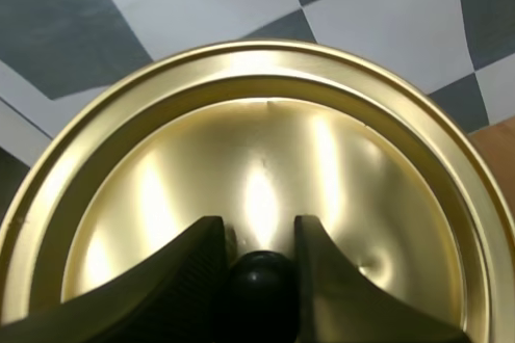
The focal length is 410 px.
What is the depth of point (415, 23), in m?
0.44
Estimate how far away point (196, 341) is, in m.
0.10
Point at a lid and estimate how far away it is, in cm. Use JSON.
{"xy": [258, 134], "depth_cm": 14.9}
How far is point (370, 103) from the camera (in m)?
0.14
